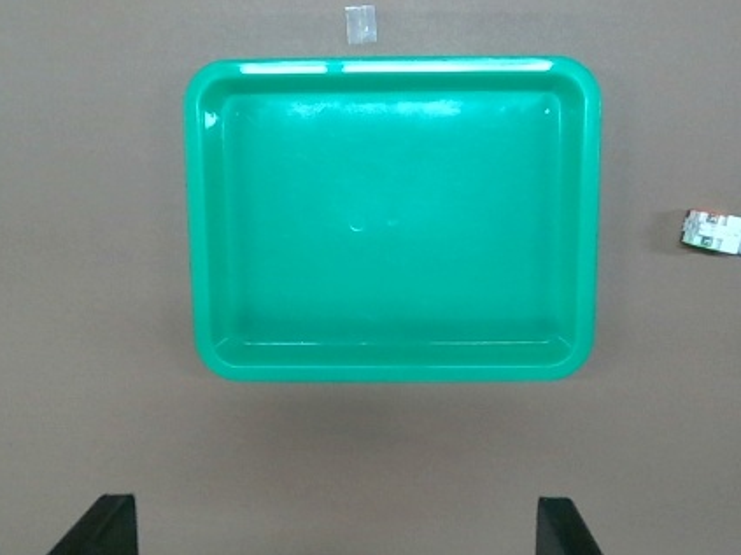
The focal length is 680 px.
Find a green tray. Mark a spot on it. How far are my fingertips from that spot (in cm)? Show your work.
Where the fingertips would meet: pixel (339, 512), depth: about 16.4 cm
Green tray: pixel (395, 212), depth: about 58.2 cm
Forward = object depth - fingertip depth = 58.2 - 16.4 = 41.8 cm
Right of the fingertips: about 2.1 cm
Down from the fingertips: about -9.9 cm
Distance = sqrt(forward^2 + right^2 + down^2) = sqrt(41.8^2 + 2.1^2 + (-9.9)^2) = 43.0 cm
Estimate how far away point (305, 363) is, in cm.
57.5
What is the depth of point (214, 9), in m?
0.560
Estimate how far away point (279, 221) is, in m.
0.584
